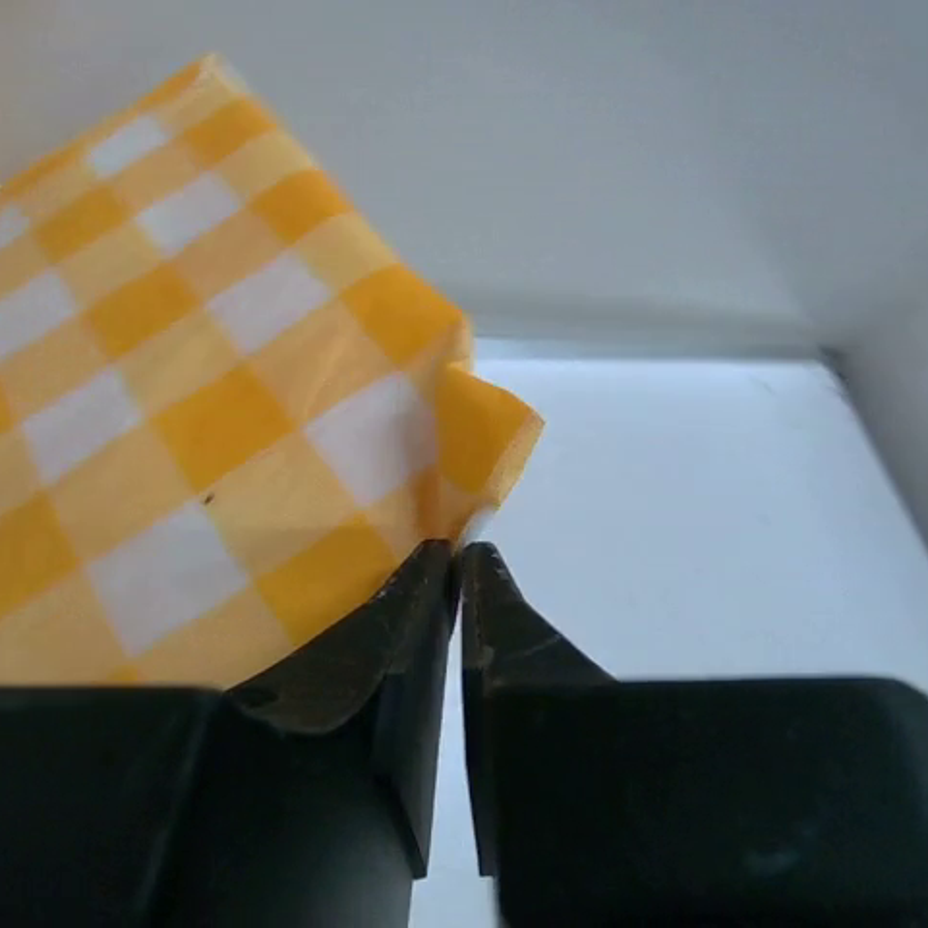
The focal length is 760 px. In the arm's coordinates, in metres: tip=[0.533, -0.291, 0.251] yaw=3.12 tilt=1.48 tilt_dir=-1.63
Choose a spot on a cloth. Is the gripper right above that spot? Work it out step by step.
Cloth: pixel (165, 426)
Spot straight below the gripper: (250, 781)
Offset right in the image ≈ -0.063 m
Offset up in the image ≈ 0.040 m
Image right, in the arm's axes = (cos(yaw), sin(yaw)) = (cos(3.12), sin(3.12)) = (-1.000, 0.022)
Image up, in the arm's axes = (-sin(yaw), cos(yaw)) = (-0.022, -1.000)
Move = offset right * image right + offset up * image up = -0.063 * (-1.000, 0.022) + 0.040 * (-0.022, -1.000) = (0.062, -0.041) m
Target = tip + move = (0.533, -0.291) + (0.062, -0.041) = (0.595, -0.332) m
Length of the move = sqrt(0.062^2 + (-0.041)^2) = 0.074 m
Lined up (within 0.02 m)? 0.074 >= 0.02, so no
